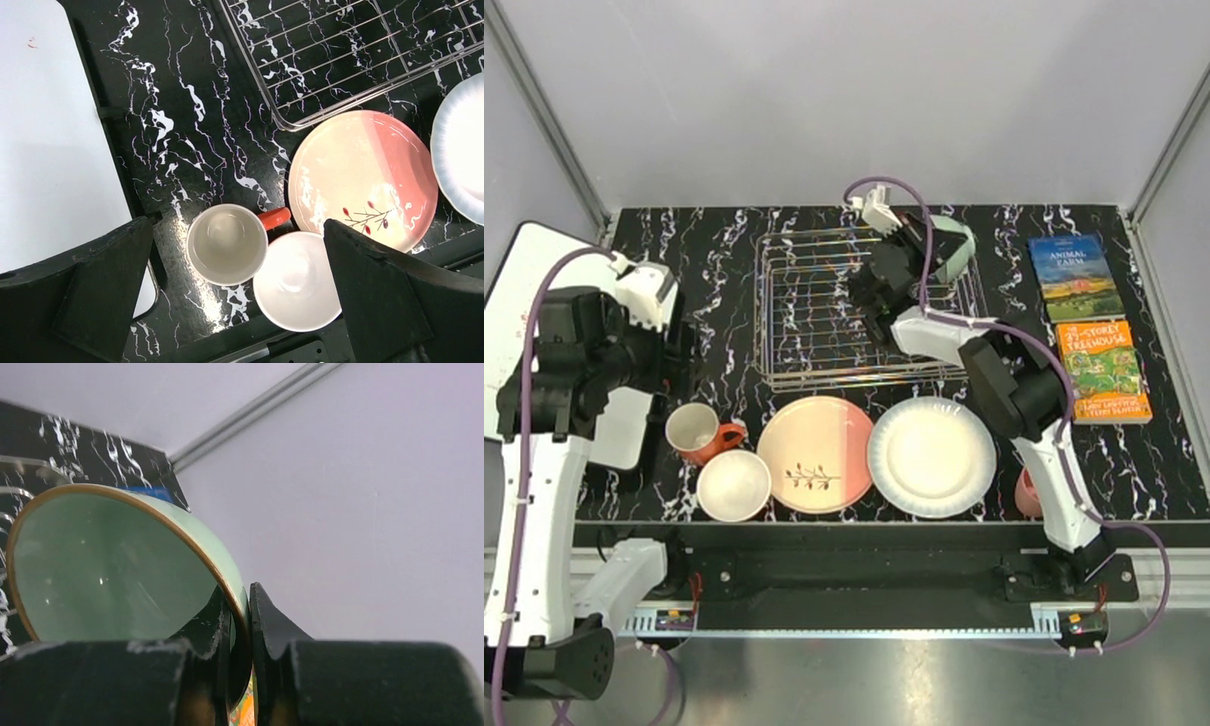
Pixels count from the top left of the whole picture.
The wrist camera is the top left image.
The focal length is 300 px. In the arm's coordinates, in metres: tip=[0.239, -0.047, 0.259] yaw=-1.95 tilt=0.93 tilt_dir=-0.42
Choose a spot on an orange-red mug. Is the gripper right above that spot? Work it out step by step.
Orange-red mug: at (227, 243)
Spot straight below the gripper: (232, 212)
Gap right in the image ≈ -0.004 m
Gap up in the image ≈ -0.035 m
Image right, in the arm's axes = (cos(yaw), sin(yaw)) = (cos(-1.95), sin(-1.95)) = (-0.370, -0.929)
Image up, in the arm's axes = (-sin(yaw), cos(yaw)) = (0.929, -0.370)
Move = gap right · image right + gap up · image up = -0.004 · (-0.370, -0.929) + (-0.035) · (0.929, -0.370) = (-0.031, 0.017) m
Goal = tip + move = (0.239, -0.047) + (-0.031, 0.017) = (0.208, -0.030) m
Distance to move = √((-0.031)² + 0.017²) = 0.035 m
Lined up (within 0.02 m)? 0.035 ≥ 0.02, so no
